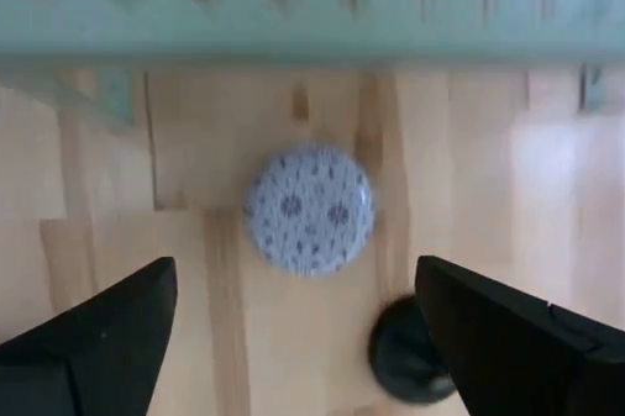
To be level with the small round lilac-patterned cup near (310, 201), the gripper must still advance 8 centimeters.
